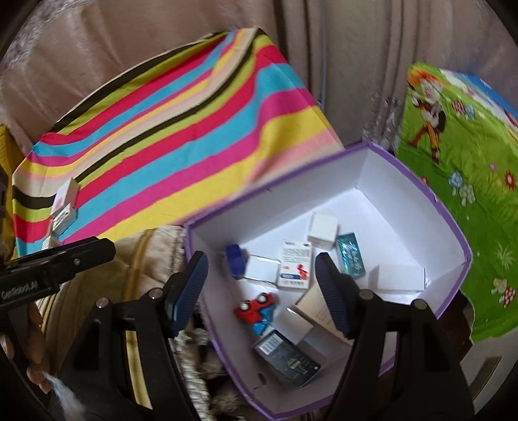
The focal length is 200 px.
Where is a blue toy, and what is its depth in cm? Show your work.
Pixel: (235, 259)
Opposite edges: (231, 244), (241, 278)
Apparent span = √((241 − 231)² + (278 − 244)²) = 35 px
True span ≈ 5.2 cm
Distance = focal length × true span / apparent span = 200 × 5.2 / 35 = 29.7 cm
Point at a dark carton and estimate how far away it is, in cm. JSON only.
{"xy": [287, 358], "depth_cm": 18.3}
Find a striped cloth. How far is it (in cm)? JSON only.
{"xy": [181, 135], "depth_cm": 35.1}
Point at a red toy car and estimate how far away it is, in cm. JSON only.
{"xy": [256, 305], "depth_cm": 23.3}
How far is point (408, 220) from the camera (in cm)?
25.3
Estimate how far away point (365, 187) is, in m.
0.328
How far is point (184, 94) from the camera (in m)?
0.478
